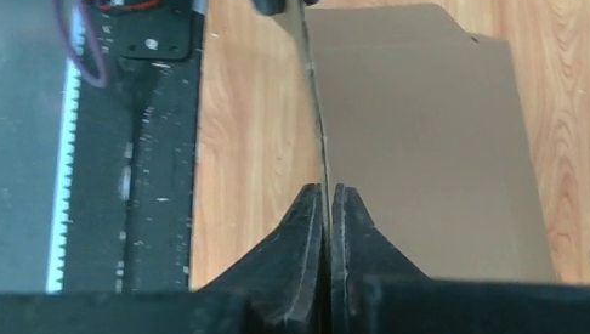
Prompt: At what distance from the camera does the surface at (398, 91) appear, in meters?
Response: 0.497 m

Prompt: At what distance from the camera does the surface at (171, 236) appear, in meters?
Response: 0.515 m

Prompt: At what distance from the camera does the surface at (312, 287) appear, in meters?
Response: 0.080 m

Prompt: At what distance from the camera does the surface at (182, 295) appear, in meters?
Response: 0.035 m

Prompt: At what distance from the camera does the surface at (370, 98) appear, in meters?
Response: 0.491 m

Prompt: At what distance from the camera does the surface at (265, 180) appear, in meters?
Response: 0.521 m

